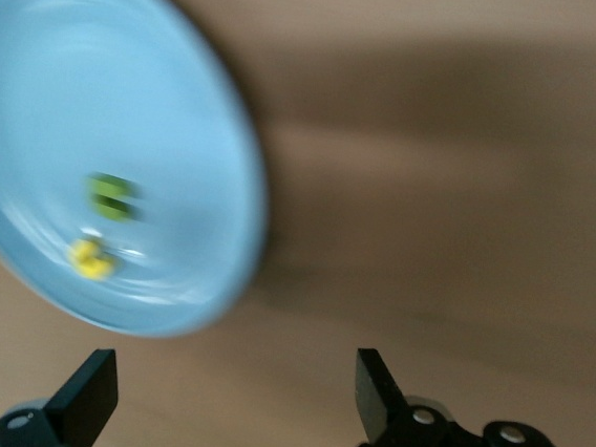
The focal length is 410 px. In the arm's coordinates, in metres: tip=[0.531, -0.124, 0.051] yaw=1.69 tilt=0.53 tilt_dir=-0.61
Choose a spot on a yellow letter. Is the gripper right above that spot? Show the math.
Yellow letter: at (90, 258)
Where the gripper would land: (282, 276)
Error right in the picture ≈ -0.119 m
Error up in the picture ≈ -0.010 m (measured in the arm's xy plane; from this camera angle, the point appears above the landing spot)
Picture right, in the arm's axes = (cos(yaw), sin(yaw)) = (cos(1.69), sin(1.69)) = (-0.119, 0.993)
Picture up, in the arm's axes = (-sin(yaw), cos(yaw)) = (-0.993, -0.119)
Move = error right · picture right + error up · picture up = -0.119 · (-0.119, 0.993) + (-0.010) · (-0.993, -0.119) = (0.024, -0.117) m
Target = tip + move = (0.531, -0.124) + (0.024, -0.117) = (0.555, -0.241) m
Distance to move = √(0.024² + (-0.117)²) = 0.119 m
Lined up (within 0.02 m)? 0.119 ≥ 0.02, so no
